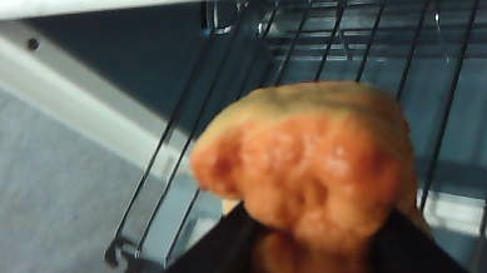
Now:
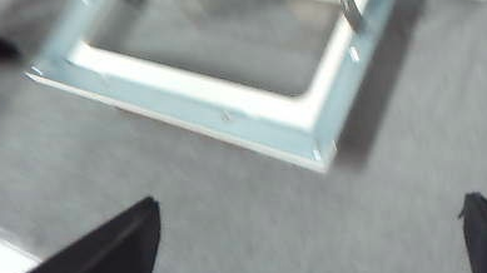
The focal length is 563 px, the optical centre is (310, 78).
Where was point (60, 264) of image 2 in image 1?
on the gripper
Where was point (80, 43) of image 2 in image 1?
out of view
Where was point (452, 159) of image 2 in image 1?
out of view
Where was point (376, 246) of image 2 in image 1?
out of view
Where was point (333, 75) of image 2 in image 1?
out of view
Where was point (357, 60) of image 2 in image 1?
out of view
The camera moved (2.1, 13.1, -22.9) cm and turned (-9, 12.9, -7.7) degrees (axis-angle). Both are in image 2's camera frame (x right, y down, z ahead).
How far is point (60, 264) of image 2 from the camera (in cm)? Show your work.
Same point in image 1: it moves with the camera, so can't triangulate
Depth ≈ 9.1 cm
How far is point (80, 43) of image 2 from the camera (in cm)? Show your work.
Same point in image 1: out of view, so can't triangulate
Depth ≈ 51.7 cm
